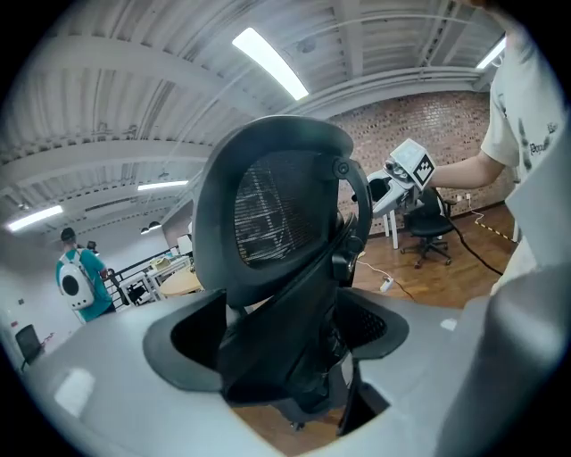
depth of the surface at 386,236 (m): 2.115
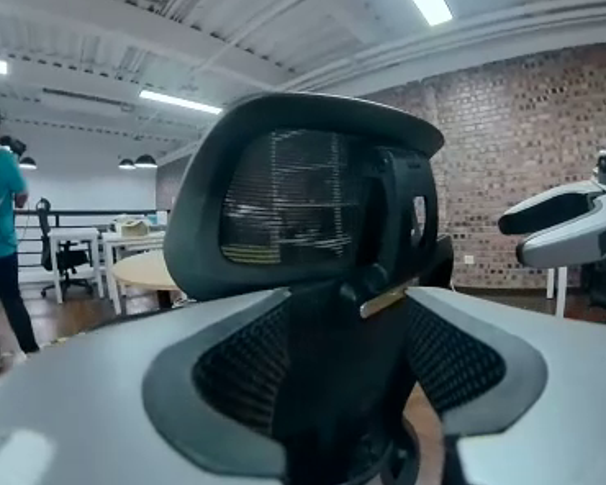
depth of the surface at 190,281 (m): 0.201
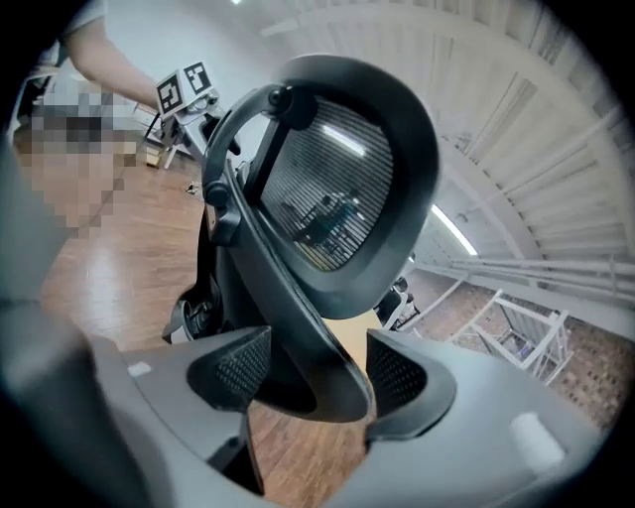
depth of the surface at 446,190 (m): 2.225
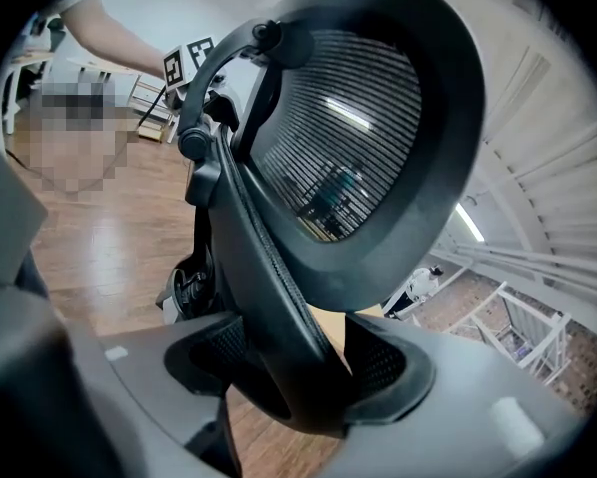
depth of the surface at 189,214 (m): 1.325
